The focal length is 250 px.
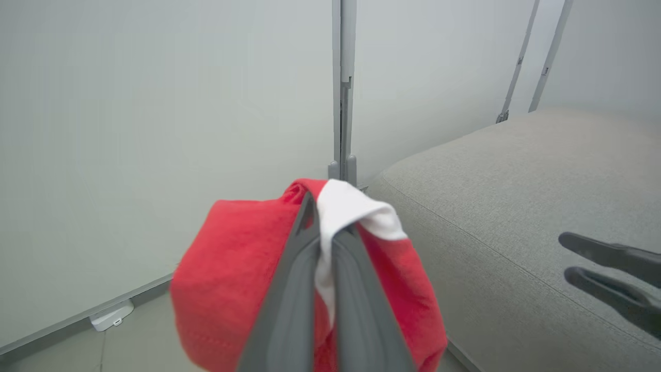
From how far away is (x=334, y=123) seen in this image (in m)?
0.783

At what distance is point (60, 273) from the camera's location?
0.521 meters

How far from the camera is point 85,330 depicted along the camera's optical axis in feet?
2.017

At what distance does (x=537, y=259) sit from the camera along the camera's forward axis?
34.5cm

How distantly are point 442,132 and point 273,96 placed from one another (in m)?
0.797

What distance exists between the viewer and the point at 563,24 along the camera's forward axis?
1011 mm

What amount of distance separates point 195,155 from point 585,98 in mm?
1491

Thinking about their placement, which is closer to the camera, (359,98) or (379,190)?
(379,190)

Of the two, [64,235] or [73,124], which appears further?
[64,235]

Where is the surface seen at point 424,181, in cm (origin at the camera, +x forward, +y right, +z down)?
(51.9, 19.3, 0.7)

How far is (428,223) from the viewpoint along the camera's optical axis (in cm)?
45.9

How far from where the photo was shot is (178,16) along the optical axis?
0.464 meters

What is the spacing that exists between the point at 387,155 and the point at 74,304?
1.014 meters

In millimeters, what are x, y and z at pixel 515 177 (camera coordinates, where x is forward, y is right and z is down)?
(484, 360, 0)

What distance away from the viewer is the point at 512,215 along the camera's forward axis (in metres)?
0.405

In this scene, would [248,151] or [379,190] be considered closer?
[379,190]

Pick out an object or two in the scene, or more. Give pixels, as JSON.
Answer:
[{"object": "red garment", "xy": [232, 269]}]

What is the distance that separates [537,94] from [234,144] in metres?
1.390
